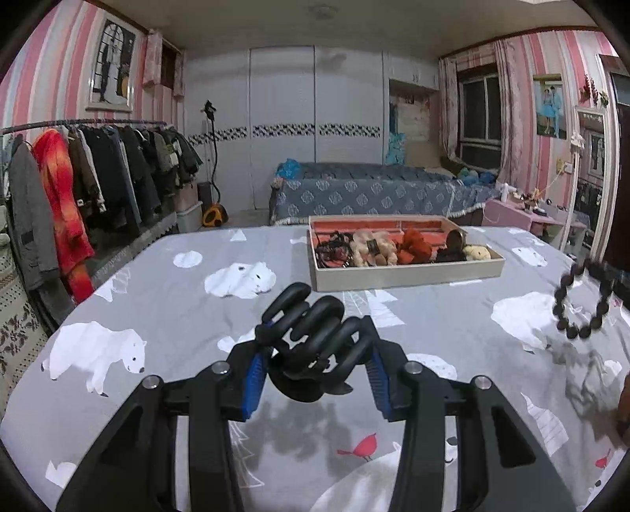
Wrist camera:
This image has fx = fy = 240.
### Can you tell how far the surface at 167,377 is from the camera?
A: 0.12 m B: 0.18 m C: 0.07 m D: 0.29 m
B

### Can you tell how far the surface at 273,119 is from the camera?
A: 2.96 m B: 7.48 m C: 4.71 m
A

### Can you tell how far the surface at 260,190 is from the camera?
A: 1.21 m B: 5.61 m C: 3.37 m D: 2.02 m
C

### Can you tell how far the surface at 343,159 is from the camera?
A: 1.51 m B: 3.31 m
B

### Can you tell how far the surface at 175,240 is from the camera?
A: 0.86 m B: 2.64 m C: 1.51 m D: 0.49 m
D

